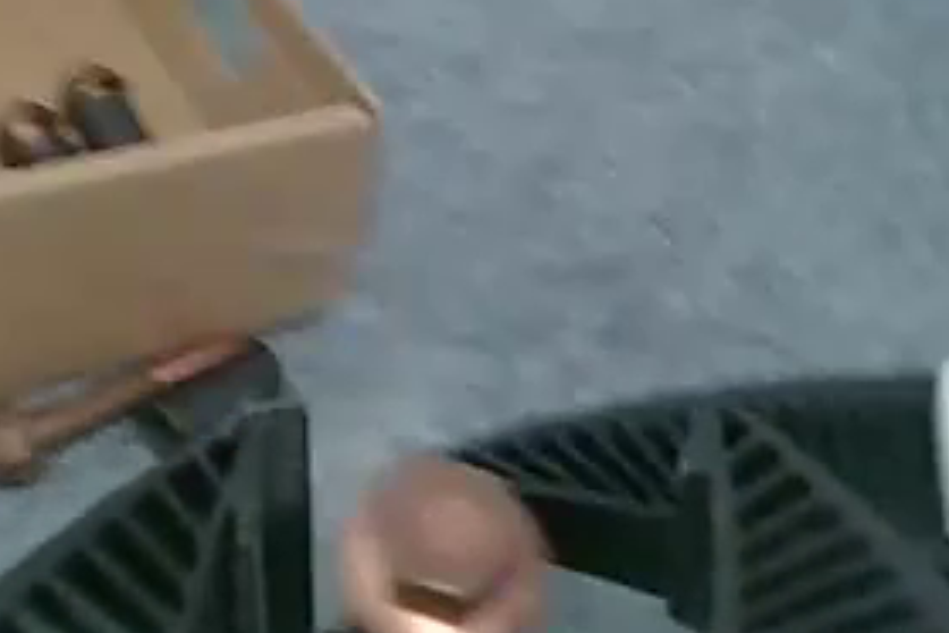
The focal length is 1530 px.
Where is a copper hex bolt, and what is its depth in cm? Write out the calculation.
Location: (447, 556)
Edge pixels: (345, 527), (544, 599)
Apparent span = sqrt((544 - 345)^2 + (599 - 527)^2) = 212 px
Physical span ≈ 2.1 cm
Distance = focal length * physical span / apparent span = 1530 * 2.1 / 212 = 15.2 cm
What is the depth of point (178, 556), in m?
0.11
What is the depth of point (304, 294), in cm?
40.3
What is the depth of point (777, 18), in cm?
58.4
